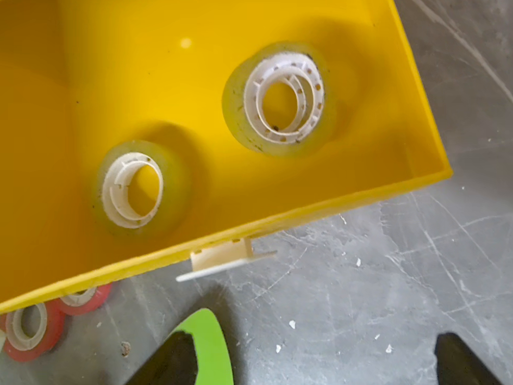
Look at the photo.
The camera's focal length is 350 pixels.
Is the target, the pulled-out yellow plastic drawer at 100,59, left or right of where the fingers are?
Left
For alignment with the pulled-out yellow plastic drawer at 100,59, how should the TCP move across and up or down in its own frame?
Left 12.3 centimeters; up 4.0 centimeters
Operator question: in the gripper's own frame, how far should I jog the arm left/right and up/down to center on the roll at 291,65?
Left 0.7 centimeters; up 4.9 centimeters
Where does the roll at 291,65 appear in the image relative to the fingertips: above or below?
Above
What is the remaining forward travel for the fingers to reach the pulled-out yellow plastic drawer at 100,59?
14.4 centimeters
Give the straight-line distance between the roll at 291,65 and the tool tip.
10.7 centimeters
